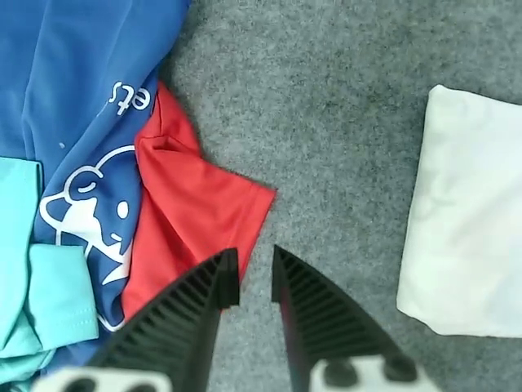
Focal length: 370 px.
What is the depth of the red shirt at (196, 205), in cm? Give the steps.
Actual size: about 8.4 cm
Edge pixels: (142, 201), (267, 212)
Size in pixels = sqrt((267 - 142)^2 + (212 - 201)^2) = 125 px
Distance = focal length * actual size / size in pixels = 370 * 8.4 / 125 = 24.9 cm
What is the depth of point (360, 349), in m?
0.082
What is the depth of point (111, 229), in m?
0.240
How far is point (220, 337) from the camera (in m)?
0.266
